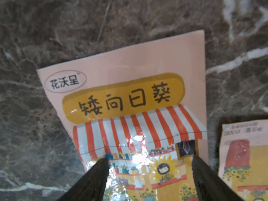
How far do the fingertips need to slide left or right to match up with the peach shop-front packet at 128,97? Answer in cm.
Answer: Around 1.6cm left.
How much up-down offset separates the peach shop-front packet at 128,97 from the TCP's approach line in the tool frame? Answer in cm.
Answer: 5.3cm up in the tool frame.
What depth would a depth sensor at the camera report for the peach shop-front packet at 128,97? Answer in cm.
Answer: It's roughly 8.2cm from the lens.
